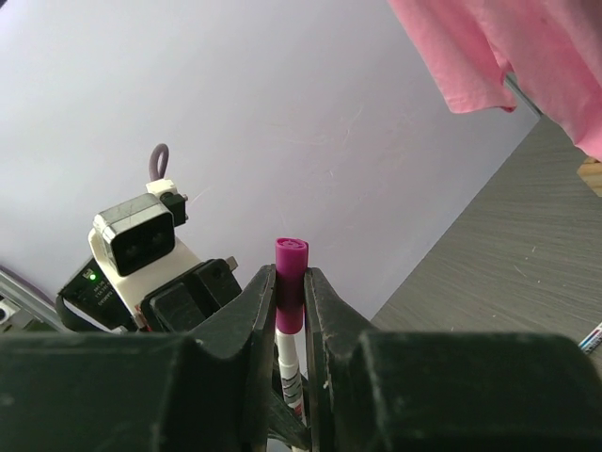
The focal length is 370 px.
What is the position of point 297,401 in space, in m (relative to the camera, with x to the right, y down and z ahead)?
(0.001, 0.094, 0.202)

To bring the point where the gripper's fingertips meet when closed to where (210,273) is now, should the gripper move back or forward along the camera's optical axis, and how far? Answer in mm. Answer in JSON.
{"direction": "forward", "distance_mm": 95}

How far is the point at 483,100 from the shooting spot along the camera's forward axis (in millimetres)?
410

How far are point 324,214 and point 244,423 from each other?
743 millimetres

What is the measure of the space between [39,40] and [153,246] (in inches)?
28.03

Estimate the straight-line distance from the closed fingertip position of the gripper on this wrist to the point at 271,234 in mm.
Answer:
645

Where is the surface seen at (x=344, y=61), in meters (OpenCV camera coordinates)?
(0.102, -0.352, 0.769)

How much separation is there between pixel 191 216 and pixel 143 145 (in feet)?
0.557

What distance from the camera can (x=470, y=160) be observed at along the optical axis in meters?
0.826

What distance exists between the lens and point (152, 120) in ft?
2.419

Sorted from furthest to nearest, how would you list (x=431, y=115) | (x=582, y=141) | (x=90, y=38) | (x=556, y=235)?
(x=431, y=115), (x=90, y=38), (x=556, y=235), (x=582, y=141)

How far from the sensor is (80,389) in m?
0.031

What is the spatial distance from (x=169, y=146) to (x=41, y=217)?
0.292 metres

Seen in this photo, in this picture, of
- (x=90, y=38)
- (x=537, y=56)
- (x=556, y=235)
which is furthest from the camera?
(x=90, y=38)

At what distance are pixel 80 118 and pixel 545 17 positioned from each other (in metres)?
0.764

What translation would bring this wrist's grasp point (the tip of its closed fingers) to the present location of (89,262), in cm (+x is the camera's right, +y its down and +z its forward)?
(-15.4, 0.6, 12.9)

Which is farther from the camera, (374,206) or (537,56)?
(374,206)

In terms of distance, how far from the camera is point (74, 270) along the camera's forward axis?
75.3 cm

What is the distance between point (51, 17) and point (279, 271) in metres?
0.834

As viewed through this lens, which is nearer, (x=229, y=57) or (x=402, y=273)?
(x=229, y=57)

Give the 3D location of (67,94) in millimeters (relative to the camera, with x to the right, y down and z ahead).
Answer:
(-446, -264, 712)

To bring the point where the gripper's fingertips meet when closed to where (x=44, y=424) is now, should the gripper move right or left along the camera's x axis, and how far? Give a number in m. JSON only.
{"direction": "left", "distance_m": 0.018}

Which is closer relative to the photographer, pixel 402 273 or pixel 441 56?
pixel 441 56

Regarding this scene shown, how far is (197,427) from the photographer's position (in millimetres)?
43

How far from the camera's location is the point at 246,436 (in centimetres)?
7.1

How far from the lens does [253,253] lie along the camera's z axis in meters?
0.792

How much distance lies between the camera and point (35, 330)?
749 millimetres
